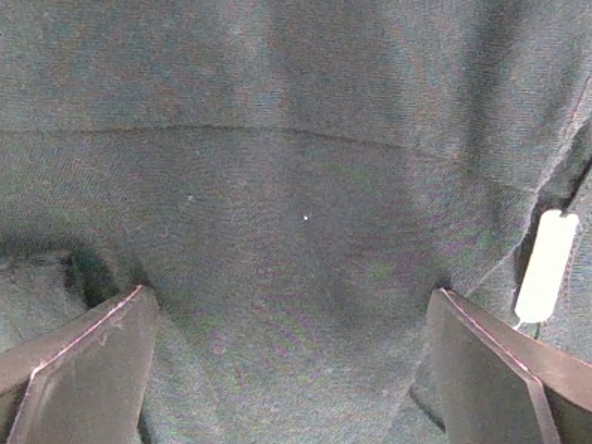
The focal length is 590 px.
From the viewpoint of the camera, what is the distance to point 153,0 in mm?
117

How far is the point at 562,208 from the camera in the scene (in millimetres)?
147

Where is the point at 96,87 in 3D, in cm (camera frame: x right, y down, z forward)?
(-4.2, -2.8, 12.2)

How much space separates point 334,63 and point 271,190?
0.103 ft

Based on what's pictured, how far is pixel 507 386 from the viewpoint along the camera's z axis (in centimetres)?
9.3

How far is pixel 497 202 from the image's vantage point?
0.447 feet

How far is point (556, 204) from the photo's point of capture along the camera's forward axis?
0.479 ft

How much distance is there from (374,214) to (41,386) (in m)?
0.08

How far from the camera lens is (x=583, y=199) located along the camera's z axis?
14.5 centimetres

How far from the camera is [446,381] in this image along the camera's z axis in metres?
0.13

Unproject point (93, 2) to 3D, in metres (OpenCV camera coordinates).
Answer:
(-0.040, -0.043, 0.116)

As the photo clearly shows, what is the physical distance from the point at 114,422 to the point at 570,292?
0.12 metres

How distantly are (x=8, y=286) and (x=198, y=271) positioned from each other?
4.4cm

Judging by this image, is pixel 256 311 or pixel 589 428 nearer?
pixel 589 428

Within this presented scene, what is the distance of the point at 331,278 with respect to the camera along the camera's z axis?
5.75 inches

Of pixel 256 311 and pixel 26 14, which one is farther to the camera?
pixel 256 311

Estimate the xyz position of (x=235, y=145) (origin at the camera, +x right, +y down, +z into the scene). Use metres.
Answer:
(-0.013, -0.017, 0.130)

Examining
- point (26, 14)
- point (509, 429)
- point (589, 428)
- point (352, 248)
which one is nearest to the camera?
point (589, 428)

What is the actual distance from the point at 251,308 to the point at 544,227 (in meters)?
0.08

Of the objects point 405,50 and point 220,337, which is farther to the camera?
point 220,337

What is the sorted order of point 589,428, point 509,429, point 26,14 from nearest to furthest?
point 589,428 < point 509,429 < point 26,14

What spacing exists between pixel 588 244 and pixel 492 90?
5.7 cm

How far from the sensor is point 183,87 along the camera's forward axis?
0.406ft
